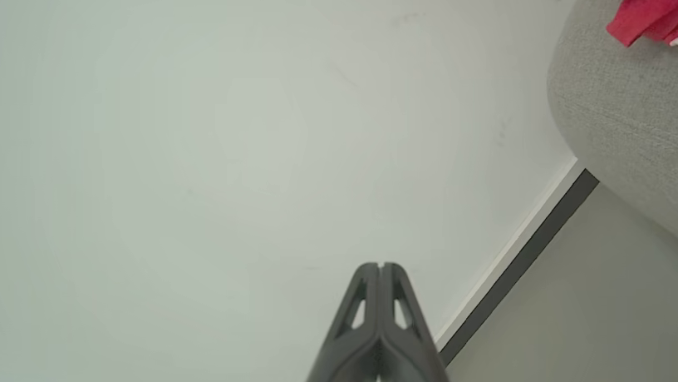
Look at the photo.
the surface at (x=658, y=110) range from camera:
23 centimeters.
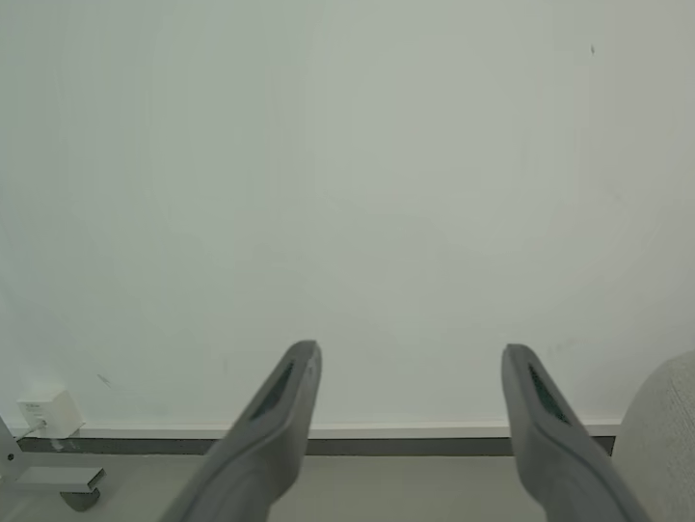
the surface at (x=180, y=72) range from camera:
69 centimeters.
